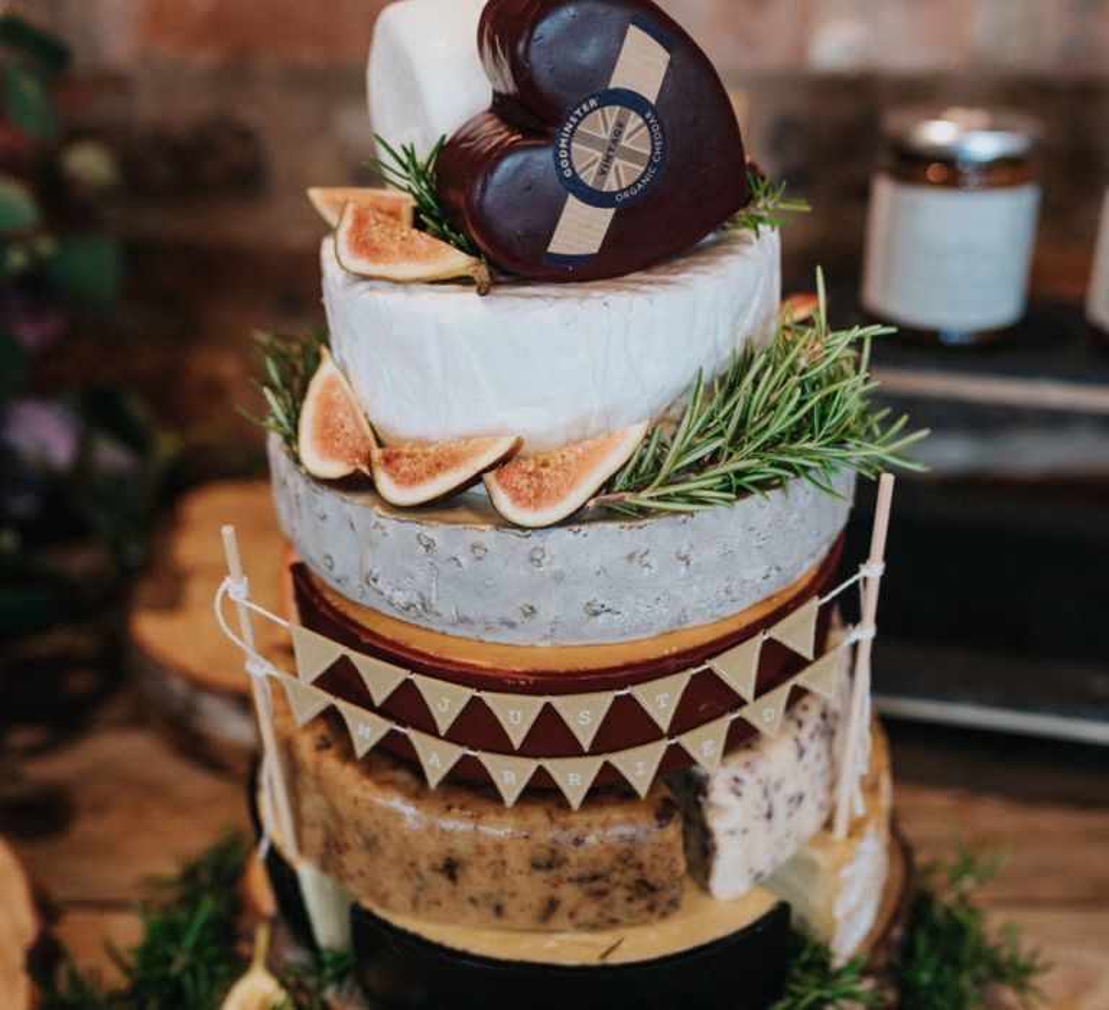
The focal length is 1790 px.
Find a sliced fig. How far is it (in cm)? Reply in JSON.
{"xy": [560, 478], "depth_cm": 55.4}
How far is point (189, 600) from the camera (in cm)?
89.9
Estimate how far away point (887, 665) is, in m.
0.842
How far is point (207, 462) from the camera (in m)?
1.055
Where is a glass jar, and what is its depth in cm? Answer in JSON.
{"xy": [952, 224], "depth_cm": 78.8}
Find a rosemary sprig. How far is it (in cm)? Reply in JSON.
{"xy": [770, 424], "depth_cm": 57.6}
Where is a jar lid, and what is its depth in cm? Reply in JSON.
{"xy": [963, 133], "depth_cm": 77.2}
